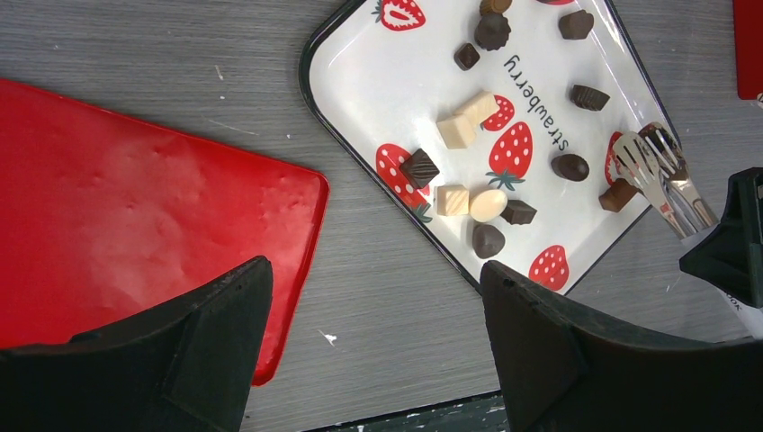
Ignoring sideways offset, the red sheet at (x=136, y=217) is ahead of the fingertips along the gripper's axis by 0.11 m.
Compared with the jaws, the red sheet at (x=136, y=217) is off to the left.
